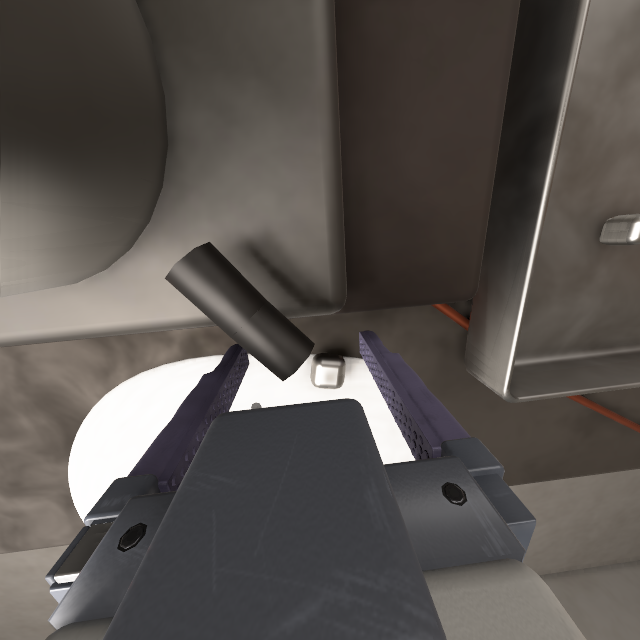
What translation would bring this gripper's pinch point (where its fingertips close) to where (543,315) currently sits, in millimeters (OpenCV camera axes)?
(195, -24, 21)

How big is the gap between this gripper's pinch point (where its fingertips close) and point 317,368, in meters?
0.022

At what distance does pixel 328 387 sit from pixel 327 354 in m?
0.026

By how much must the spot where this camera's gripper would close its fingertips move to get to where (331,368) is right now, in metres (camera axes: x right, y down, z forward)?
(0.020, 0.017, 0.010)

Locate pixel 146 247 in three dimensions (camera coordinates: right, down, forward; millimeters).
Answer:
(-60, -25, 79)

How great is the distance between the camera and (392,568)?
23 millimetres

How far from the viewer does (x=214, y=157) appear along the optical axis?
0.238 ft

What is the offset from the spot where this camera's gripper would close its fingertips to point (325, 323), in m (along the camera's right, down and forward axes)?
(0.016, -0.017, 0.022)

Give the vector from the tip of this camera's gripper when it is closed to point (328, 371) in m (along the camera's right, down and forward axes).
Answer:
(0.018, 0.020, 0.010)

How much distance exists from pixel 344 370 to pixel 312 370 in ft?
0.083

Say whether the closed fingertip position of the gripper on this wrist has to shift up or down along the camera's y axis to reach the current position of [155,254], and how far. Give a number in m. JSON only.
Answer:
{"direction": "up", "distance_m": 0.043}

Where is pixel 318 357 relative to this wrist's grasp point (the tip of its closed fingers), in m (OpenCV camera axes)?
(0.010, 0.009, 0.013)

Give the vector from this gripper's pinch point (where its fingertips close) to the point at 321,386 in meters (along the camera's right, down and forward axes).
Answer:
(0.013, 0.032, 0.013)

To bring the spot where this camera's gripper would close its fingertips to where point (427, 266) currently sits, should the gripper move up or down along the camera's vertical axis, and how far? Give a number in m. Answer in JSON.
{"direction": "up", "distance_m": 0.048}

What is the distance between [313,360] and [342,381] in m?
0.028

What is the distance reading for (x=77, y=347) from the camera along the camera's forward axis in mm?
181

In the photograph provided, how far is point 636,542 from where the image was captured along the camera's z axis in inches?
64.48

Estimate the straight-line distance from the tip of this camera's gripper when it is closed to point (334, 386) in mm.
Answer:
42

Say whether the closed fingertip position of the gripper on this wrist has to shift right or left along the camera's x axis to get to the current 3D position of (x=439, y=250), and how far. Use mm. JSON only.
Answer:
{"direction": "right", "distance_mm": 72}

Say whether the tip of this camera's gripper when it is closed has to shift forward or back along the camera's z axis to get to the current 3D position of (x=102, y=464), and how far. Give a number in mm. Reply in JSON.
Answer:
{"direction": "forward", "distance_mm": 35}
